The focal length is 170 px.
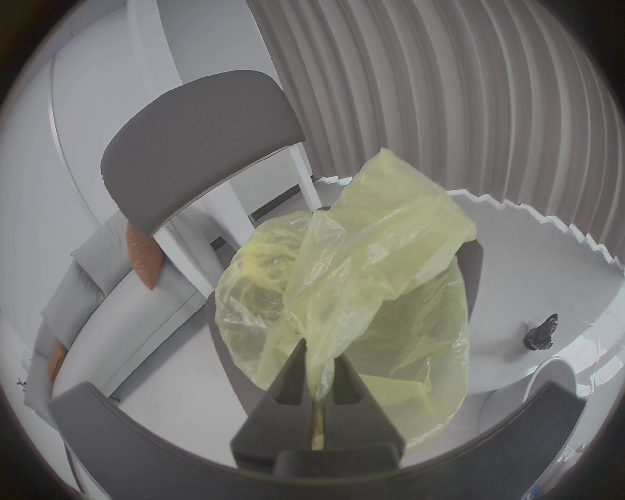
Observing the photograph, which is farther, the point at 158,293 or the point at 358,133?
the point at 358,133

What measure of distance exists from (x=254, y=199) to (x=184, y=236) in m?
1.038

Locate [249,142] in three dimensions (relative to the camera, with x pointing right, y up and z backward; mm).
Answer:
(-117, 204, -273)

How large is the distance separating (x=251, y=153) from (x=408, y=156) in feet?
4.321

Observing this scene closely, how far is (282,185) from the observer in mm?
1696

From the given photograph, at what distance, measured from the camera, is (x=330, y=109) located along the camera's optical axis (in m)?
1.227

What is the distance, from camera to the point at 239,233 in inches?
33.75

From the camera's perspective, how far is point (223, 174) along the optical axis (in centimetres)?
26.5

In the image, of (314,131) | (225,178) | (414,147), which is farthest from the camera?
(314,131)

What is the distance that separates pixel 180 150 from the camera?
20.8 cm

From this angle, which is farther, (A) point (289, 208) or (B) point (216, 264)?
(A) point (289, 208)

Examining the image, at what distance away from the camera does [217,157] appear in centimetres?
24.8

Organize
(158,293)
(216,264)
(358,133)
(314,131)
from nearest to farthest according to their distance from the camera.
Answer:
(158,293)
(216,264)
(358,133)
(314,131)

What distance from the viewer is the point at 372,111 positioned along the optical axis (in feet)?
3.412

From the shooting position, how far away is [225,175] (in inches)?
10.57

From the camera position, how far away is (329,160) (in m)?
1.657

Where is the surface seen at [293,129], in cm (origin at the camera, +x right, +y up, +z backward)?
(-4.0, 26.5, -31.7)

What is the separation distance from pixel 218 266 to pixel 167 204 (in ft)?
2.029

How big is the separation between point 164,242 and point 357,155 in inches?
62.32

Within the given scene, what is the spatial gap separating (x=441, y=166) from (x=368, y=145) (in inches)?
23.91

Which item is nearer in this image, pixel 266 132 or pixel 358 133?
pixel 266 132

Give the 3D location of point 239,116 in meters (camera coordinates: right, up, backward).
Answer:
(-0.134, 0.249, -0.247)

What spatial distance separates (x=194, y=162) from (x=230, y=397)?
30.82 inches
